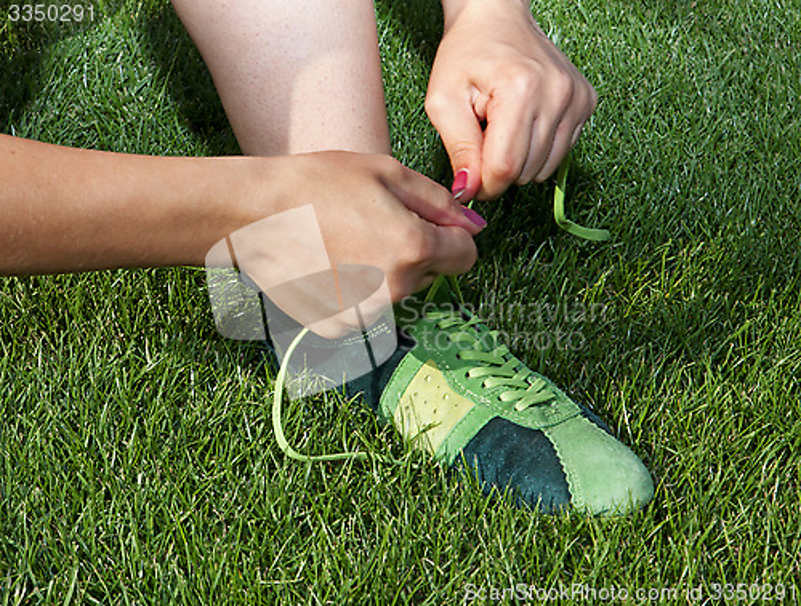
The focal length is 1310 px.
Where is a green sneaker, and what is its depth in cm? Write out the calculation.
Pixel: (494, 412)
Opposite edges: (301, 335), (651, 496)
Apparent size = sqrt((651 - 301)^2 + (496 - 335)^2) = 385 px
Real size: about 21.0 cm
Depth = focal length * real size / apparent size = 1310 * 21.0 / 385 = 71.5 cm
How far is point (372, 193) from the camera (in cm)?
60.4
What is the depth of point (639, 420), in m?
0.724
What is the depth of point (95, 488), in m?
0.679
